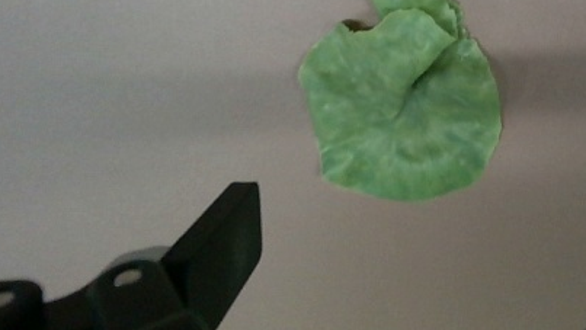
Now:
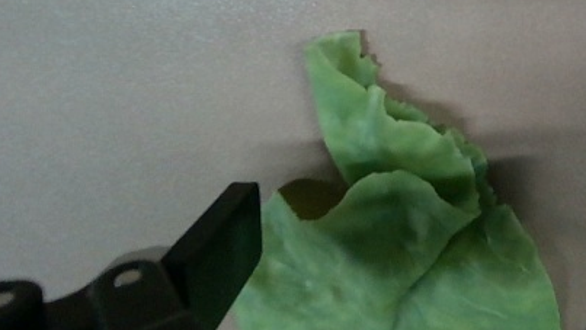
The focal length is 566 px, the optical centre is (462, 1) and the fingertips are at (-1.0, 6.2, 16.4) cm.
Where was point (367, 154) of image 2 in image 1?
[394, 2]
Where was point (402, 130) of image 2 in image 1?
out of view
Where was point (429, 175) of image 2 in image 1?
[431, 13]
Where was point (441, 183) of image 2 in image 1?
[437, 19]
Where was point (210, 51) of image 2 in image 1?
out of view
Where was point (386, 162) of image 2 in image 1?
[406, 5]
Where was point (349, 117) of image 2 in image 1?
out of view
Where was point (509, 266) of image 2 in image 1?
[472, 73]
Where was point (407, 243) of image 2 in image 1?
[416, 51]
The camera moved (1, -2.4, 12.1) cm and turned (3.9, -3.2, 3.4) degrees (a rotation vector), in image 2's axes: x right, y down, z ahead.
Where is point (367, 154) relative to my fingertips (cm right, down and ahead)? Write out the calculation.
In image 1: (394, 2)
Lens distortion: small
Without the rotation = (394, 2) rotated by (-3.9, 3.2, -3.4) degrees = (427, 44)
Parallax in y = 44 - 154 = -110 px
Pixels from centre = 44 - 1 = 43 px
Depth = (focal length * move down - pixels from centre * move ahead) / parallax = (566 * (-2.4) - 43 * 12.1) / (-110) = (-1358.4 - 520.3) / (-110) = -1878.7 / (-110) = 17.1 cm
Right of the camera = (x - centre x) * depth / focal length = (367 - 462) * 17.1 / 566 = -2.9 cm
Down from the camera = (y - centre y) * depth / focal length = (154 - 1) * 17.1 / 566 = 4.6 cm
From the fingertips = (right, down, depth) - fingertips = (-2.9, 4.6, 17.1) - (-1.0, 6.2, 16.4) = (-1.9, -1.6, 0.7) cm
Would closing now pinch that exact spot? maybe
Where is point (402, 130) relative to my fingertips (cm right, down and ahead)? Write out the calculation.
In image 1: out of view, so can't triangulate
Depth: about 16.2 cm
Right of the camera = (x - centre x) * depth / focal length = (402 - 462) * 16.2 / 566 = -1.7 cm
Down from the camera = (y - centre y) * depth / focal length = (130 - 1) * 16.2 / 566 = 3.7 cm
From the fingertips = (right, down, depth) - fingertips = (-1.7, 3.7, 16.2) - (-1.0, 6.2, 16.4) = (-0.7, -2.5, -0.2) cm
Would closing now pinch that exact spot? no
